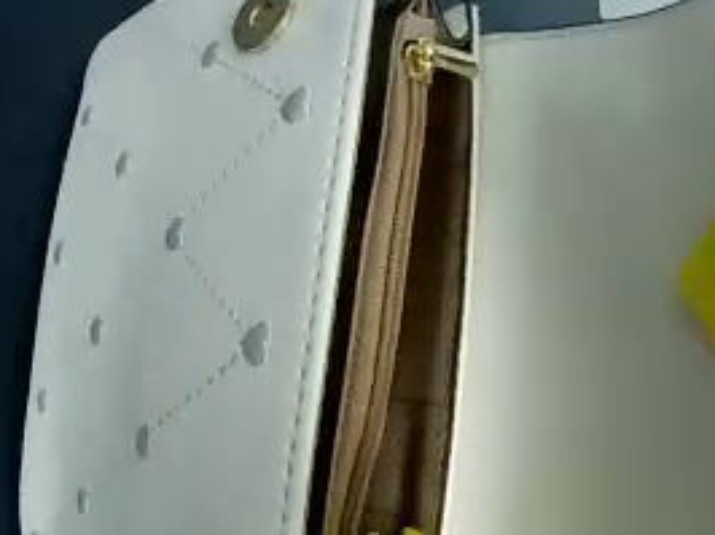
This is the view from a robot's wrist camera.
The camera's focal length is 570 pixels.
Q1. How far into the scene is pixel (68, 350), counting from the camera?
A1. 6.3in

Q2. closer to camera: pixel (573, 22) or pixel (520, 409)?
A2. Pixel (520, 409)

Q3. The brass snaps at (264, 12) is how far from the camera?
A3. 5.1in

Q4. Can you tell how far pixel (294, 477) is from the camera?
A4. 3.9in

